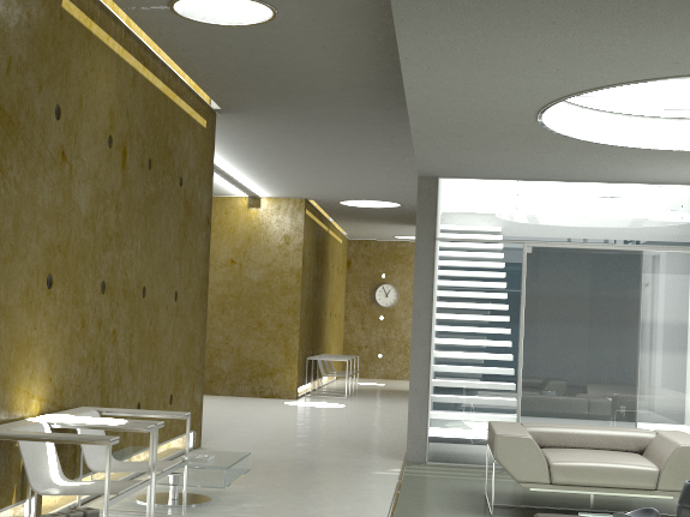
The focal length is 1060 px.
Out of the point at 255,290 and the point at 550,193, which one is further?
the point at 255,290

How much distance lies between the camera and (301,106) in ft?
33.0

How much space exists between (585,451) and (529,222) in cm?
293

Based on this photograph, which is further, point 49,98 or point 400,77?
point 400,77

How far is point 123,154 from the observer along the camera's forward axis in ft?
24.9

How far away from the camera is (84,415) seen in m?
6.36

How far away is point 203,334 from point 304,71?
3.00 meters

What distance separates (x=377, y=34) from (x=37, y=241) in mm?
2848

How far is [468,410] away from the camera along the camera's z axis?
9.95m

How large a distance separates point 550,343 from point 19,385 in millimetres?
5482

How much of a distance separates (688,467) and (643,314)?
2.92 m

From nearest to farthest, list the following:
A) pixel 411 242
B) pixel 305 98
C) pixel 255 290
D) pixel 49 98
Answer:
pixel 49 98, pixel 305 98, pixel 255 290, pixel 411 242

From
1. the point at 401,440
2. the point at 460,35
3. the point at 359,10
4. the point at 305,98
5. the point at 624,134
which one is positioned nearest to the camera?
the point at 460,35

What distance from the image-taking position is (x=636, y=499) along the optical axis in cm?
828

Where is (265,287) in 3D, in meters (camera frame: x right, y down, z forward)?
(-1.30, 0.47, 17.43)

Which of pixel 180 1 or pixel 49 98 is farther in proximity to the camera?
pixel 180 1

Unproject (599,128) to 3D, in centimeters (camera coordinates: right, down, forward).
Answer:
(188, -96, 794)

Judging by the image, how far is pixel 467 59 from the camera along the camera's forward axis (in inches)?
224

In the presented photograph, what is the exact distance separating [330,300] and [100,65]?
1518cm

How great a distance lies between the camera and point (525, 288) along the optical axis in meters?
9.91

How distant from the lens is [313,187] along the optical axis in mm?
16067

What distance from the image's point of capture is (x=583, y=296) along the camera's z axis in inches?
389

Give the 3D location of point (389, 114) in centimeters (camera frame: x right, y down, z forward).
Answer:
(43, -138, 1029)
